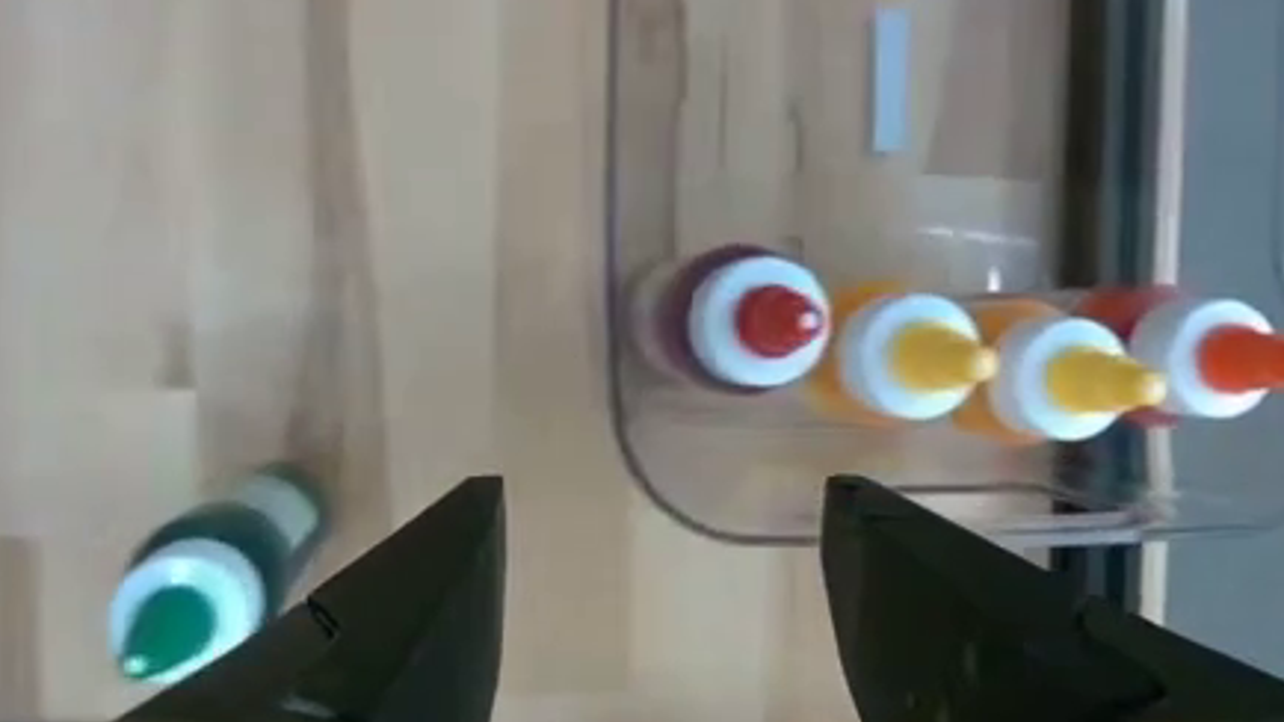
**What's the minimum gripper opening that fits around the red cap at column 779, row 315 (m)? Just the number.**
0.015

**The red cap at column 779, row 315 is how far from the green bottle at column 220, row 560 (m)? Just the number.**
0.127

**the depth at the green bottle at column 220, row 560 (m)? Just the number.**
0.202

